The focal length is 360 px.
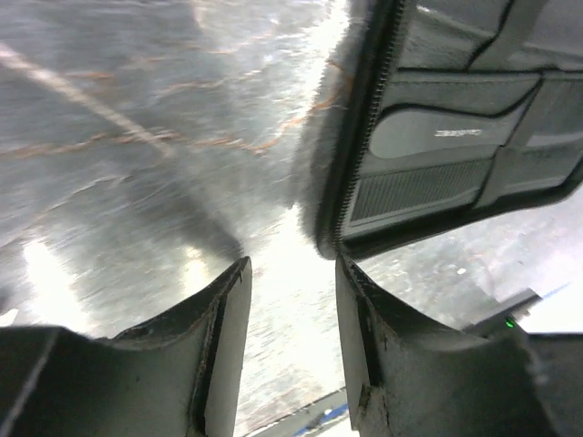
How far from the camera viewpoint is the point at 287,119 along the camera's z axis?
4.60 inches

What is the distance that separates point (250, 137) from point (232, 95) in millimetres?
16

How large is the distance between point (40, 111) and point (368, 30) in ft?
0.303

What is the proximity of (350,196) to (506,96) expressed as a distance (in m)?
0.084

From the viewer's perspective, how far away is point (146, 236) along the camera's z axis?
120mm

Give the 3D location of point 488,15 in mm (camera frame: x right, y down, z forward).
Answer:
(63, -67, 116)

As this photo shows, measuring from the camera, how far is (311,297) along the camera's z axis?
20.5 centimetres

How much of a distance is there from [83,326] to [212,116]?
9.4 centimetres

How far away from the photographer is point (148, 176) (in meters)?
0.106

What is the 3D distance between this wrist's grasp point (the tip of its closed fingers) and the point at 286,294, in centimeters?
4.5

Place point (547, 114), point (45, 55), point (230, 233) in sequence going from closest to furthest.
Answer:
point (45, 55) → point (230, 233) → point (547, 114)

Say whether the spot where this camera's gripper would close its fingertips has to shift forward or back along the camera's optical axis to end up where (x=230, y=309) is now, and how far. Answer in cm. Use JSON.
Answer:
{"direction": "back", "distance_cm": 5.2}

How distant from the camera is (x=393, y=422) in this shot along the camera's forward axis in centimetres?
6.6

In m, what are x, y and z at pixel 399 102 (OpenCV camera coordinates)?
(0.036, -0.041, 0.125)

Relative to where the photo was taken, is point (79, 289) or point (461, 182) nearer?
point (79, 289)

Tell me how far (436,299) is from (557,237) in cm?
18.5

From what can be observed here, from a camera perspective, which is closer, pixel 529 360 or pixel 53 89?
pixel 529 360

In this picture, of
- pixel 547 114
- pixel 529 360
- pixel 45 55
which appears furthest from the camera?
pixel 547 114

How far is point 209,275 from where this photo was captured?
14.9 centimetres

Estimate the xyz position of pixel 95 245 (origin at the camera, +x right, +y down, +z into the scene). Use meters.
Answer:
(-0.064, 0.008, 0.112)

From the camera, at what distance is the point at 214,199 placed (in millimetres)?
124

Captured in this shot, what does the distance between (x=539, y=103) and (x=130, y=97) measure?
0.177 meters

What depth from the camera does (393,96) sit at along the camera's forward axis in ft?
0.402

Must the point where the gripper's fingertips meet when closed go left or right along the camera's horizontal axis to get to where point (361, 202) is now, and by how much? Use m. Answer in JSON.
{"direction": "right", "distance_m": 0.028}

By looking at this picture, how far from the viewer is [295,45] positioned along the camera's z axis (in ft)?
0.333

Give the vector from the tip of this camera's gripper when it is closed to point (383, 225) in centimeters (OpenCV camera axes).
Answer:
(4.3, -1.6, 2.2)

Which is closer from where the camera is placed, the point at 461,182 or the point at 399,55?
the point at 399,55
